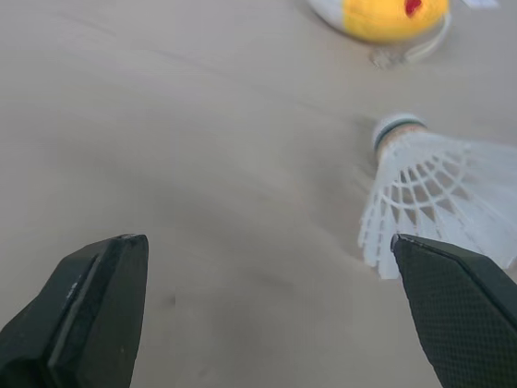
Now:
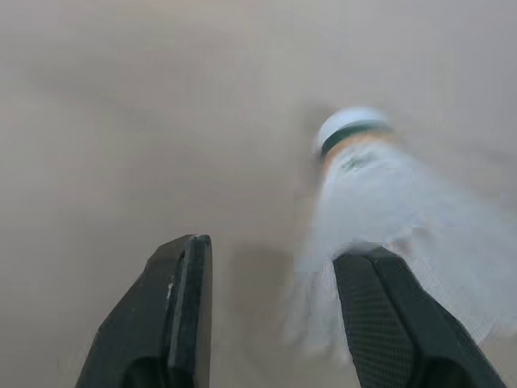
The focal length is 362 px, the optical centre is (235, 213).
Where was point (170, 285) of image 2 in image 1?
on the gripper
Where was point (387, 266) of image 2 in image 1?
on the gripper
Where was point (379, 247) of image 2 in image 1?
moved
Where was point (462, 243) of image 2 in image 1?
out of view
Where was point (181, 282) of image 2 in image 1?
on the gripper
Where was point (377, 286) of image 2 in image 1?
on the gripper
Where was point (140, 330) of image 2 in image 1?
on the gripper
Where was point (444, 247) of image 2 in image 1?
out of view
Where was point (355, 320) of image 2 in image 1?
on the gripper
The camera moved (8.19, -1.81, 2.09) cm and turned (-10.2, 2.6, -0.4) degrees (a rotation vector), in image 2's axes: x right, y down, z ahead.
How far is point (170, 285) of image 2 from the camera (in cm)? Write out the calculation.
Match in image 1: it moves with the camera, so can't triangulate
Depth by eye ≈ 6.8 cm
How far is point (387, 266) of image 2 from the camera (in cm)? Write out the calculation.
Match in image 1: it moves with the camera, so can't triangulate
Depth by eye ≈ 7.3 cm
